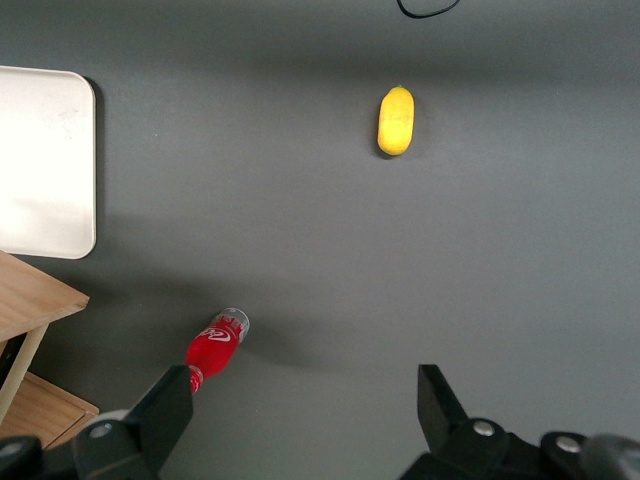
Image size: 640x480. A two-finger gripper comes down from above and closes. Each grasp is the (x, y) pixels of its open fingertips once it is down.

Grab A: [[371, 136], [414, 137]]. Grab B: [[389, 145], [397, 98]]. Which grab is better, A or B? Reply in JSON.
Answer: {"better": "A", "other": "too_narrow"}

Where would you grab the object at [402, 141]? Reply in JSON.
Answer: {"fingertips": [[370, 120], [416, 124]]}

